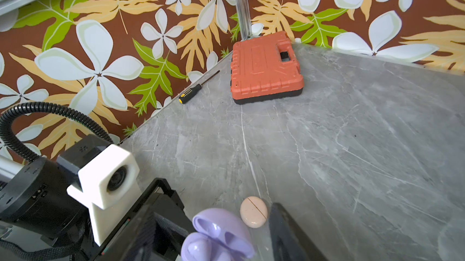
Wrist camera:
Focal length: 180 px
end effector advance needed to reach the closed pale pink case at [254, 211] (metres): 0.16
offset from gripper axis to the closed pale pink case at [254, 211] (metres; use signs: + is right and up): [+0.08, -0.22]
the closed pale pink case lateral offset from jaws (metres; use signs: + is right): +0.08
